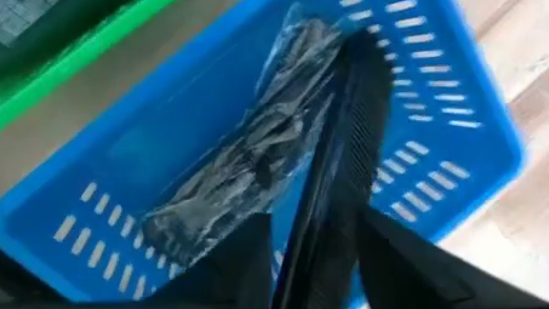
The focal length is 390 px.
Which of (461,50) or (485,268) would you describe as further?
(485,268)

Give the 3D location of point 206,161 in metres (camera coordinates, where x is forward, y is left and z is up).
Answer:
(0.180, 0.031, -0.003)

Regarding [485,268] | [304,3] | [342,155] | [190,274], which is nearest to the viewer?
[190,274]

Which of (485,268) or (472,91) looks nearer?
(472,91)

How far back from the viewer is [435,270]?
0.225 ft

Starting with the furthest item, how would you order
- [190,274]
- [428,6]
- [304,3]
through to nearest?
[304,3], [428,6], [190,274]

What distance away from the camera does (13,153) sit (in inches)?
6.44

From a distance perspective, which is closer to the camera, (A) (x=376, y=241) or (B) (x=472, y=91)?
(A) (x=376, y=241)

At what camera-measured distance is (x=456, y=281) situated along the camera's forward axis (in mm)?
65

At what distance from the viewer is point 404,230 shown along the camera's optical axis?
0.088 metres

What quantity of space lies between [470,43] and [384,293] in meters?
0.092

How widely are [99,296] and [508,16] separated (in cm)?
22.2

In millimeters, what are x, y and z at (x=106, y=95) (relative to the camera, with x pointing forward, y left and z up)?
(163, 70, 25)

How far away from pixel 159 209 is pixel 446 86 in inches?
5.11

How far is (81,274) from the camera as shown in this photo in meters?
0.132

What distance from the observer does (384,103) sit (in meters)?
0.117

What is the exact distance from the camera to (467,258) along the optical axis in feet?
0.803

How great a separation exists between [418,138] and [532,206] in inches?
5.24

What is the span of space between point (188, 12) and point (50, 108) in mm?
69

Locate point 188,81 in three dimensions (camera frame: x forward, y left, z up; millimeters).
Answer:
(167, 37, 31)

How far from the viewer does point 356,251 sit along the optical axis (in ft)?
0.340

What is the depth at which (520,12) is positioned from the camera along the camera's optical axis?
0.641 ft

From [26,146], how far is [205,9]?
0.094 metres
